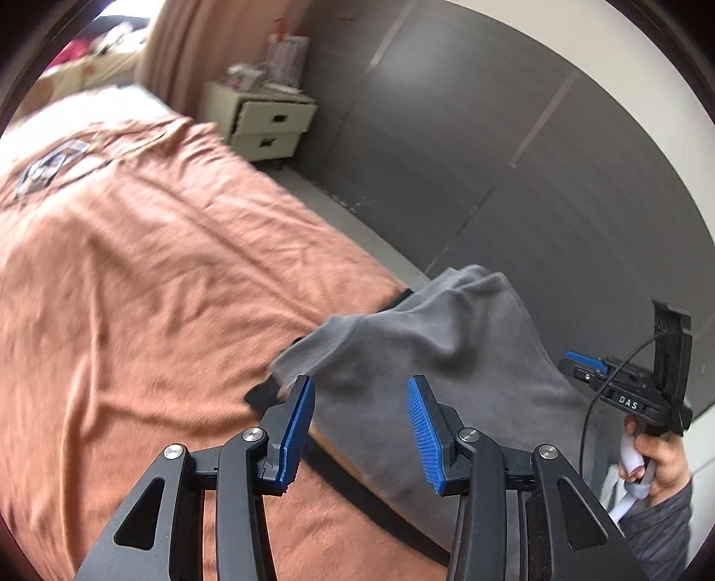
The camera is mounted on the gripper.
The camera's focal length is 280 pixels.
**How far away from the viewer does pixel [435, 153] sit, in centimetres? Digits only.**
90.2

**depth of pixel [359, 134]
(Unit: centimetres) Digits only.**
100.9

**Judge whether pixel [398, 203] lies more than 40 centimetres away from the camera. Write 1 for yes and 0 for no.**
1

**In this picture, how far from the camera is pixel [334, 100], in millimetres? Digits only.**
965

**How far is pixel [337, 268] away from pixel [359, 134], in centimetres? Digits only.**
99.2

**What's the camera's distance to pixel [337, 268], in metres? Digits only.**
0.311

